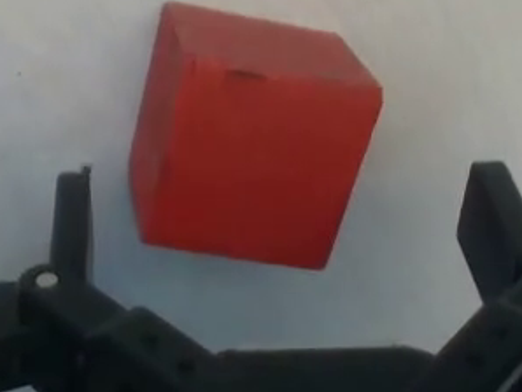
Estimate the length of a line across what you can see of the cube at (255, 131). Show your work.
Physical span ≈ 6.4 cm
Endpoints: (231, 255), (277, 23)
Span in pixels = √((277 - 231)² + (255 - 23)²) = 237 px
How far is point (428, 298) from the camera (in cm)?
34.4
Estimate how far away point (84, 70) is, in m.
0.29
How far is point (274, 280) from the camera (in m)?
0.34
